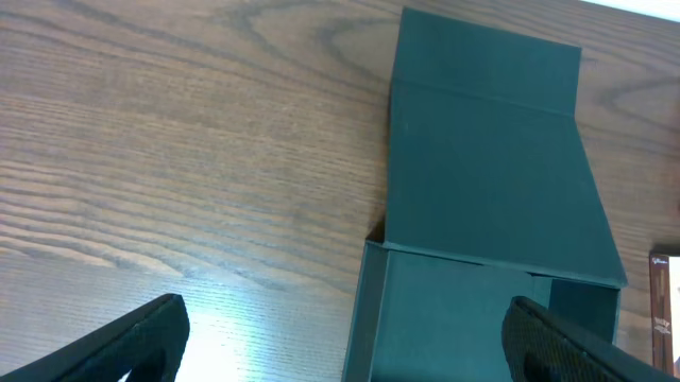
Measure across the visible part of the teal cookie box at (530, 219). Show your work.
True size ≈ 19.3 cm
Edges: (388, 196), (609, 232)
Size in pixels = √((609 − 388)² + (232 − 196)²) = 224 px
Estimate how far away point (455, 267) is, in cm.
34.4
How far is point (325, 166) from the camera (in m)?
0.34
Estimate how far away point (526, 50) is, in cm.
36.8
